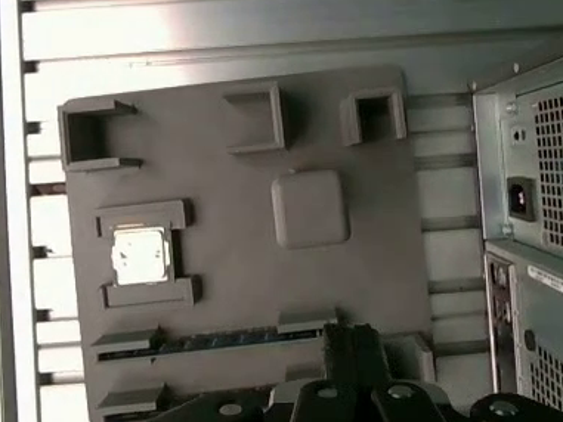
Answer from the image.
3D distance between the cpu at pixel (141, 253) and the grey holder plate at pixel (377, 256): 0.145m
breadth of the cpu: 0.036m
